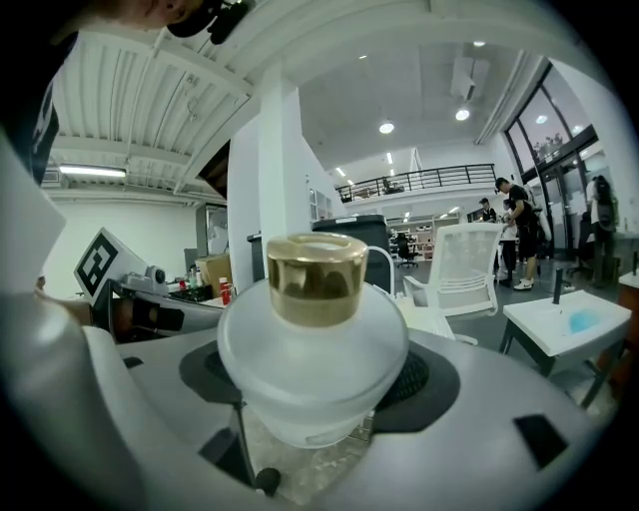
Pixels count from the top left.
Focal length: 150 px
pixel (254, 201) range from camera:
167.3 cm.
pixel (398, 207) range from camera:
481.4 cm.
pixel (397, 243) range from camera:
471.4 cm.
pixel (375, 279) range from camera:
92.0 cm.
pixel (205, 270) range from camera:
139.7 cm.
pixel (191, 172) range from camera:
207.2 cm.
